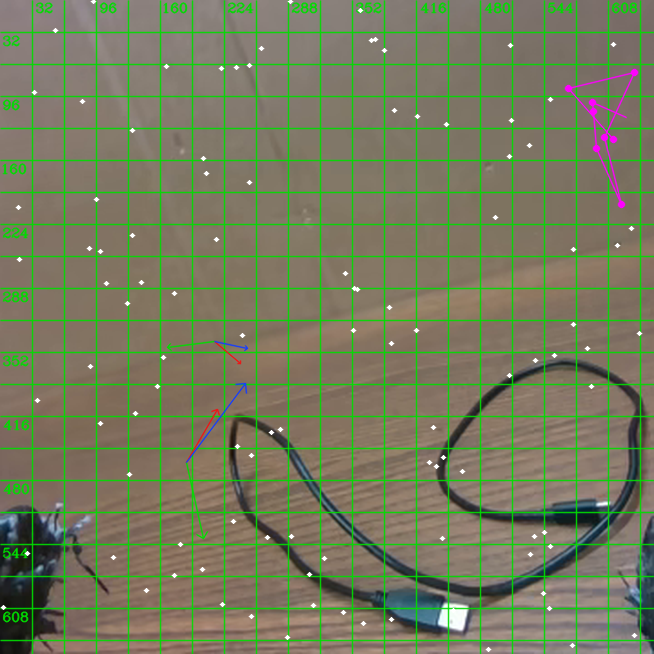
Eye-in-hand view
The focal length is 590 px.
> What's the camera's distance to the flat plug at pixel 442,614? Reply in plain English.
Looks like 285 millimetres.
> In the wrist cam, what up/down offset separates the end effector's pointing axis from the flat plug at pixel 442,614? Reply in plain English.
Move 175 millimetres down.
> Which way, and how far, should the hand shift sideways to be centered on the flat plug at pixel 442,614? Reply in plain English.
42 millimetres to the right or so.
